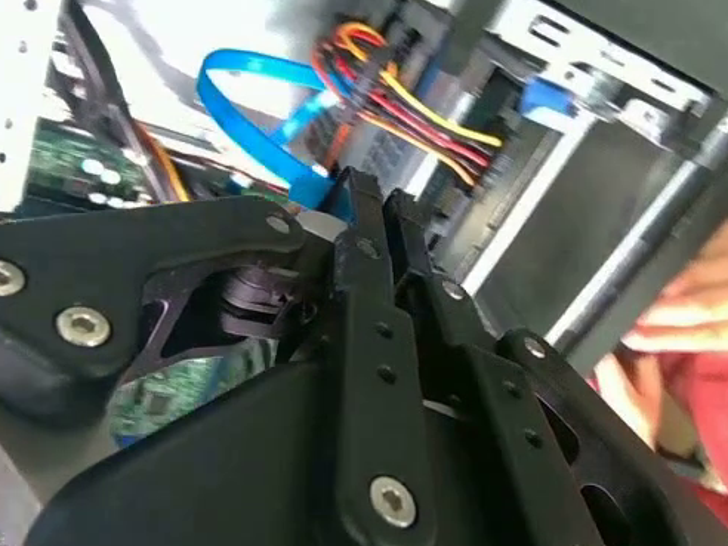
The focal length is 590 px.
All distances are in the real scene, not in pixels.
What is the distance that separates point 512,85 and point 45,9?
0.434 ft

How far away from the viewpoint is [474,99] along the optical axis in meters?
0.19

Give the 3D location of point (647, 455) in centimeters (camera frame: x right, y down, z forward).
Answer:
(4.7, 3.0, 10.2)

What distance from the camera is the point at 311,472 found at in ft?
0.23

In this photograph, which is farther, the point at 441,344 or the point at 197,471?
the point at 441,344

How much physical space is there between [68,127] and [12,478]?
270 mm

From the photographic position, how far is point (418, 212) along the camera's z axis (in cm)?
15.3

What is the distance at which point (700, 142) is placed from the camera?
0.19m

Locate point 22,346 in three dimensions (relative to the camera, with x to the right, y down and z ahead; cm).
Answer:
(-3.7, 0.8, 6.2)

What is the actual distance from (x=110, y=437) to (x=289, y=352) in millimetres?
44

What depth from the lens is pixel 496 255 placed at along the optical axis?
220mm

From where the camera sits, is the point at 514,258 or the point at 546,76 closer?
the point at 546,76

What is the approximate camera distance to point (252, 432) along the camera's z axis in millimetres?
72

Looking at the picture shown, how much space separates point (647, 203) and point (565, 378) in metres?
0.12

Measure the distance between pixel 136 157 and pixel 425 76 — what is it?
0.12m

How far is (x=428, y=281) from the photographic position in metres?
0.13

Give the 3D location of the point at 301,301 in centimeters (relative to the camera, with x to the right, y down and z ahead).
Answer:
(-1.2, 0.5, 11.5)

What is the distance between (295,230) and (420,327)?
32mm

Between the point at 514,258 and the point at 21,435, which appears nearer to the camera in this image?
the point at 21,435

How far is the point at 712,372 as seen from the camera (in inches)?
26.95

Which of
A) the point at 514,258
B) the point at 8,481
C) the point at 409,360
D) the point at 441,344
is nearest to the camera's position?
the point at 8,481

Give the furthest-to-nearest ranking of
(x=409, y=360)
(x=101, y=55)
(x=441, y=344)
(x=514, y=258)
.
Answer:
(x=514, y=258), (x=101, y=55), (x=441, y=344), (x=409, y=360)

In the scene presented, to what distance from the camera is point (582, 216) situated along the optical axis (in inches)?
9.90
